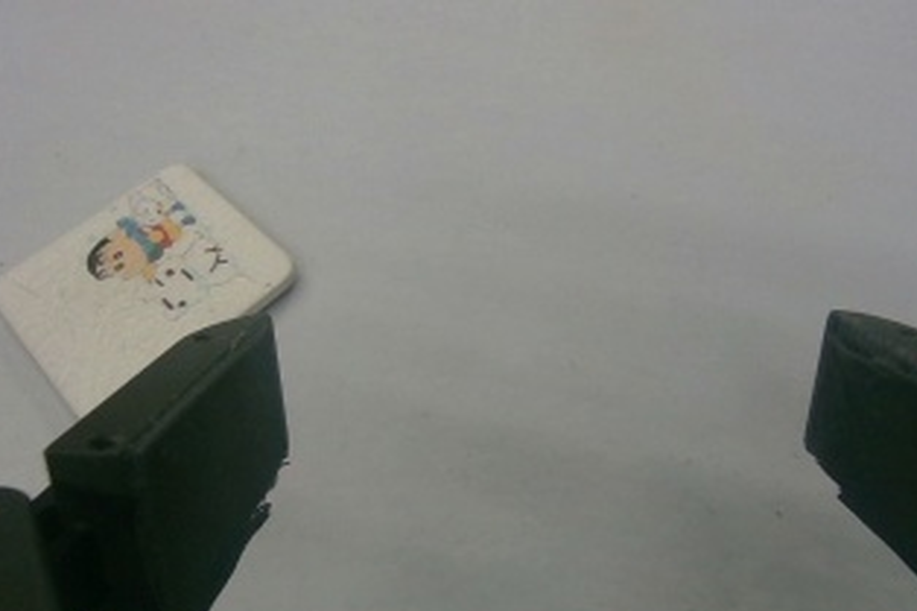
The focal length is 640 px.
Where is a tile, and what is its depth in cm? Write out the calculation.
Location: (144, 287)
Endpoints: (36, 356), (242, 216)
Size in pixels = √((242 - 36)² + (356 - 216)²) = 249 px
Physical size ≈ 5.8 cm
Distance = focal length · physical size / size in pixels = 640 · 5.8 / 249 = 14.9 cm
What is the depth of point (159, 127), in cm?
18.9
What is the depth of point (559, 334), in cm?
14.6
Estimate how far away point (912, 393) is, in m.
0.075
